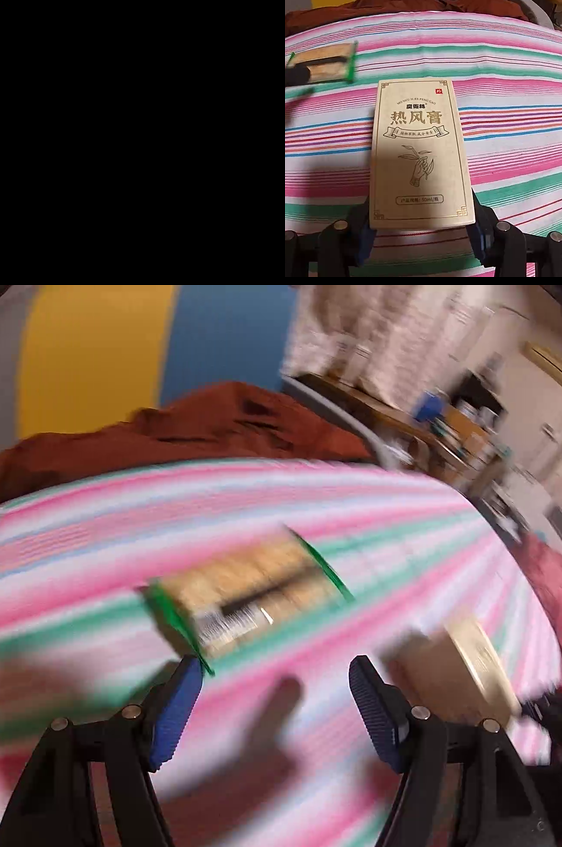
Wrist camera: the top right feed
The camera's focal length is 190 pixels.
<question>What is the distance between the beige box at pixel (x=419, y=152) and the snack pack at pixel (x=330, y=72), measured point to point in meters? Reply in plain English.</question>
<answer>Around 0.154 metres.</answer>
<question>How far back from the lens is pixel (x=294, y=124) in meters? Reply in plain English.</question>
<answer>0.164 metres from the camera.</answer>
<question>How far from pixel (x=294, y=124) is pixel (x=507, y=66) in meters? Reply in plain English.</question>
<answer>Estimated: 0.257 metres.</answer>
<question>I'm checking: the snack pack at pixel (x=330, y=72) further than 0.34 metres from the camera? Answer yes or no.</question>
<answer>no</answer>
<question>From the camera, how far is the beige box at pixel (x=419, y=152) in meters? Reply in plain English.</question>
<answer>Its depth is about 0.096 metres.</answer>
